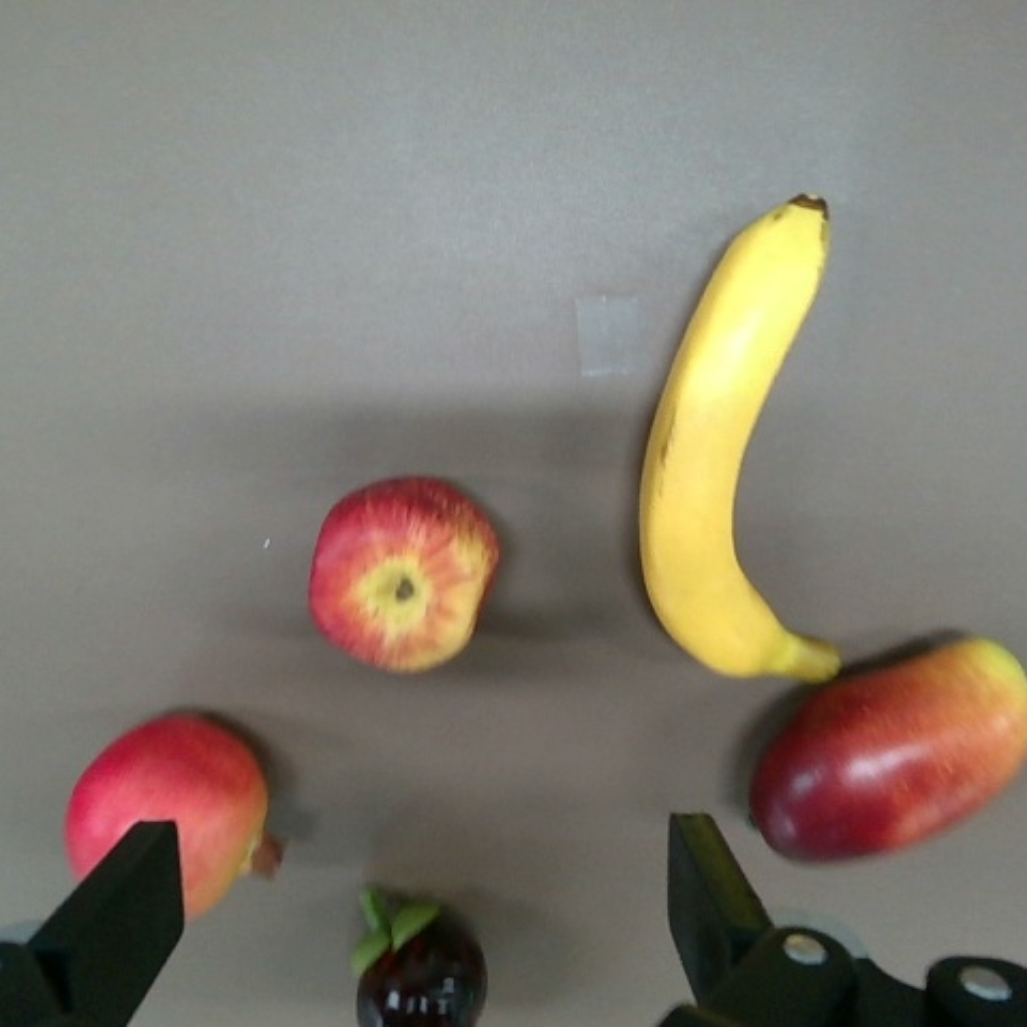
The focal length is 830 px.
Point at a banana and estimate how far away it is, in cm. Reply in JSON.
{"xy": [724, 461], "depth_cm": 30.3}
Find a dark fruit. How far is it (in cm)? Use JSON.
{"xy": [420, 974], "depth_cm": 35.0}
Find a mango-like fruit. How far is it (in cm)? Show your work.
Location: (893, 745)
Edge pixels: (866, 673), (920, 842)
Span in pixels = √((920 − 866)² + (842 − 673)²) = 177 px
True span ≈ 6.6 cm
Depth = focal length × true span / span in pixels = 830 × 6.6 / 177 = 30.9 cm
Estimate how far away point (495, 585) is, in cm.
35.3
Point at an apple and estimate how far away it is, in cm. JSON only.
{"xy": [403, 574], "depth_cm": 28.9}
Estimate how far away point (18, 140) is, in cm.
31.5
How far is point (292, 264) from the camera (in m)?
0.323
